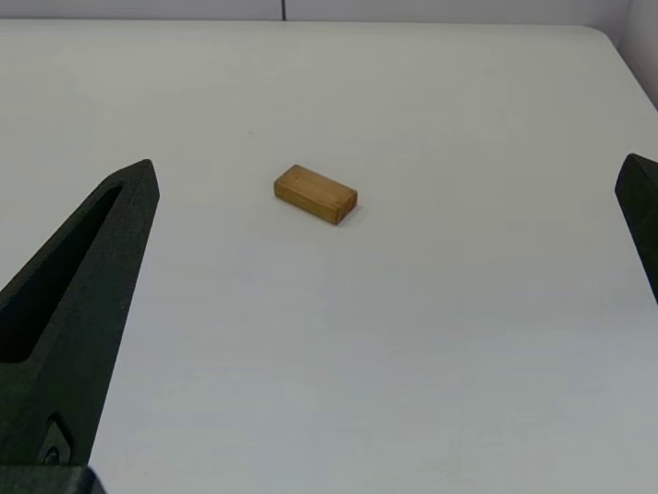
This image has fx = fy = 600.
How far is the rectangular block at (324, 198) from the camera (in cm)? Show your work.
Actual size ≈ 6.3 cm
Opposite edges: (279, 176), (351, 211)
Size in the image = sqrt((351 - 279)^2 + (211 - 176)^2) = 80 px
Distance from the camera = focal length * actual size / size in the image = 600 * 6.3 / 80 = 47.2 cm
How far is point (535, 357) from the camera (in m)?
0.35
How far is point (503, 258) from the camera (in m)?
0.41
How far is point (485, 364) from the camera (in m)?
0.35
